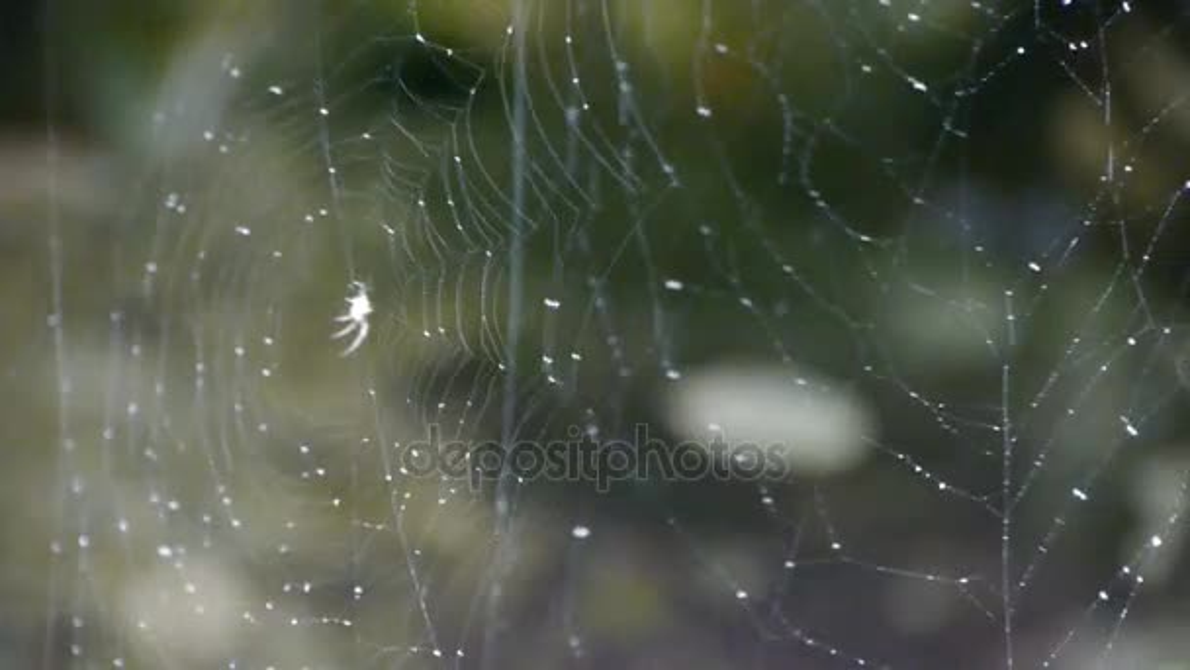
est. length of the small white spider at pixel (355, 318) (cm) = 1
